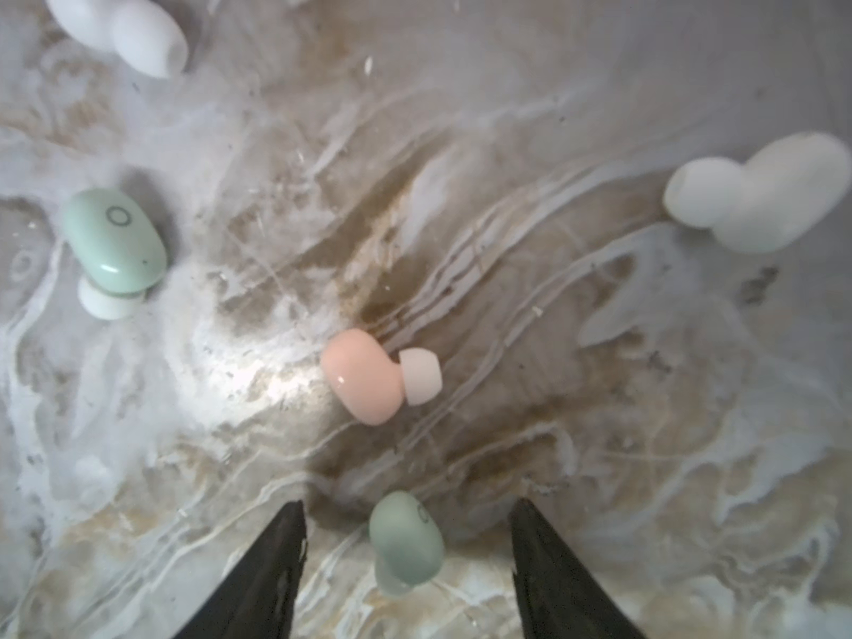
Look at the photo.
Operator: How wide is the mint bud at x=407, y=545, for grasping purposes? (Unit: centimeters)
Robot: 1.8 centimeters
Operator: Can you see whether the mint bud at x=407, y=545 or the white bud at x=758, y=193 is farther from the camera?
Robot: the mint bud
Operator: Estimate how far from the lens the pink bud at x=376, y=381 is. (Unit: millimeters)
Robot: 78 millimeters
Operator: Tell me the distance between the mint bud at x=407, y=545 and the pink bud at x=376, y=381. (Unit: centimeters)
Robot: 4.7 centimeters
